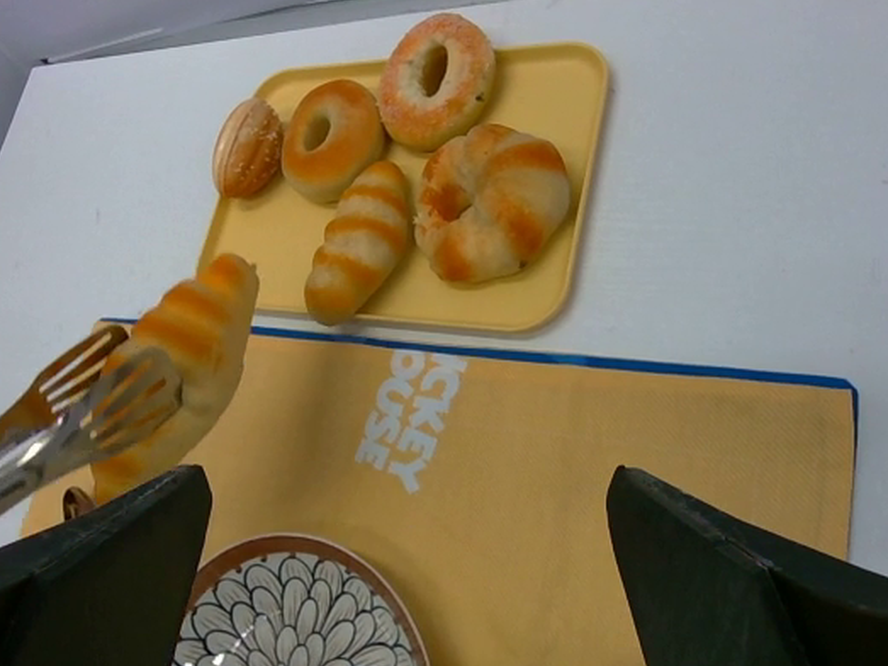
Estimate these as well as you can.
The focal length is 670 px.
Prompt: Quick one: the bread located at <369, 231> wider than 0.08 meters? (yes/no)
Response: no

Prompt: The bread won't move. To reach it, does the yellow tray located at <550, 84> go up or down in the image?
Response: down

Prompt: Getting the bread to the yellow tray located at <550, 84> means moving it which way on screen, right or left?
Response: right

